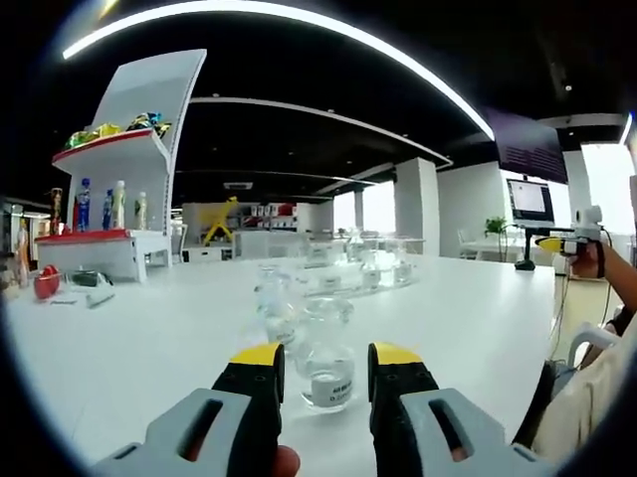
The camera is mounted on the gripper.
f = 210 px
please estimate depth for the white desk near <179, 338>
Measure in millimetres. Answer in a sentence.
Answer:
The depth of the white desk near <179, 338> is 223mm.
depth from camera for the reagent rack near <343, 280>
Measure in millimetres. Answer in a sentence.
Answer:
The camera sees the reagent rack near <343, 280> at a depth of 447mm.
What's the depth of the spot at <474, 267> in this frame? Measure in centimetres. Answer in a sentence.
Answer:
From where the picture was taken, the spot at <474, 267> is about 67.4cm away.
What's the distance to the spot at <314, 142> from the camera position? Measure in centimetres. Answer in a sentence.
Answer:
The spot at <314, 142> sits 398.7cm from the camera.
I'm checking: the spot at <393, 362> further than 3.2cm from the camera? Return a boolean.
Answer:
True
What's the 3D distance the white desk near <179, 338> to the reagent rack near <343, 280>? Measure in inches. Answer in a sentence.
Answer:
The segment joining the white desk near <179, 338> and the reagent rack near <343, 280> has a length of 13.3in.
